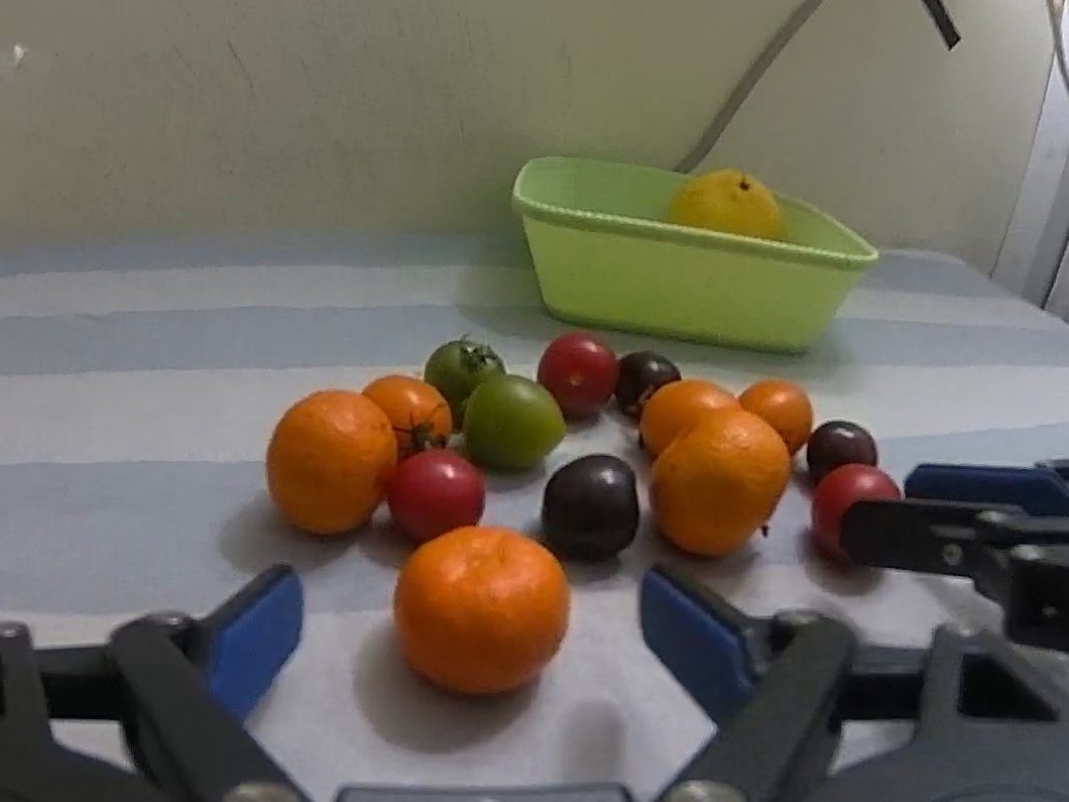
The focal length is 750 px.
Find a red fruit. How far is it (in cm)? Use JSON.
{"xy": [855, 483], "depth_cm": 20.0}
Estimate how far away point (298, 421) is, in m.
0.19
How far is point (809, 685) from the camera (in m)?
0.08
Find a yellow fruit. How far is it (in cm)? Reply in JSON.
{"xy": [720, 201], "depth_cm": 38.9}
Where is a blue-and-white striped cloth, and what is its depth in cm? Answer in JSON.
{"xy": [37, 437], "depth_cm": 22.1}
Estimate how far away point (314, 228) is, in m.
0.44
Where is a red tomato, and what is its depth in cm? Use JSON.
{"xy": [435, 492], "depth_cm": 19.2}
